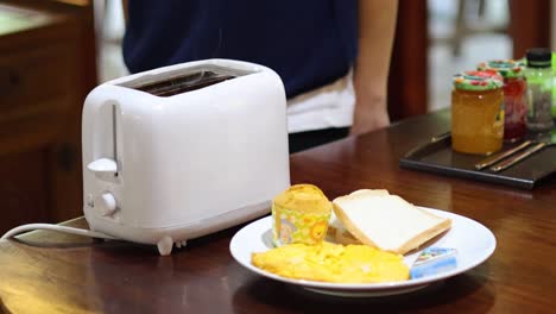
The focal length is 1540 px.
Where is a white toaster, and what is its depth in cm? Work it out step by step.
Pixel: (184, 150)
Edge pixels: (84, 193), (284, 110)
Size in the image = sqrt((284 - 84)^2 + (193 - 110)^2) = 217 px
Actual size: about 22.0 cm
Distance = focal length * actual size / size in the image = 1540 * 22.0 / 217 = 156.1 cm
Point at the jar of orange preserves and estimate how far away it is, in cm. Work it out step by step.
Pixel: (476, 112)
Edge pixels: (476, 154), (479, 71)
Size in the image = sqrt((479 - 476)^2 + (154 - 71)^2) = 83 px
Actual size: about 9.9 cm
Distance = focal length * actual size / size in the image = 1540 * 9.9 / 83 = 183.7 cm
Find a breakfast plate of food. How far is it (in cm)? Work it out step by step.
Pixel: (360, 244)
Edge pixels: (232, 239), (493, 246)
Size in the image = sqrt((493 - 232)^2 + (246 - 239)^2) = 261 px
Actual size: about 25.5 cm
Distance = focal length * actual size / size in the image = 1540 * 25.5 / 261 = 150.5 cm
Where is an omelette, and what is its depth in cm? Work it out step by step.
Pixel: (333, 263)
Edge pixels: (251, 258), (408, 268)
Size in the image = sqrt((408 - 251)^2 + (268 - 258)^2) = 157 px
Actual size: about 14.6 cm
Distance = focal length * actual size / size in the image = 1540 * 14.6 / 157 = 143.2 cm
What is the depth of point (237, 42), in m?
2.05
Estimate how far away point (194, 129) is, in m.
1.54
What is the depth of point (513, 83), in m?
1.93
